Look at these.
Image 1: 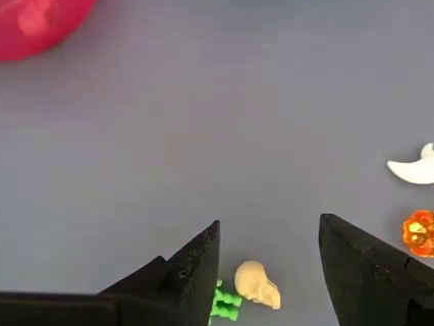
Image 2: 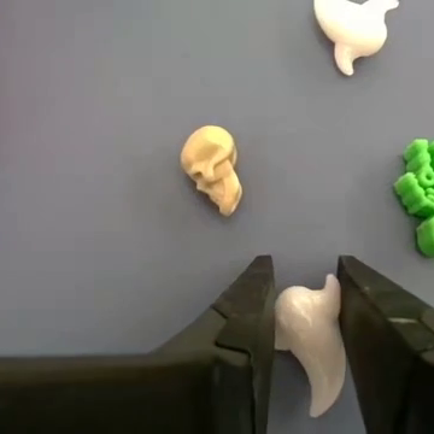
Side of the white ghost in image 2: right.
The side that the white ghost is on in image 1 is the right.
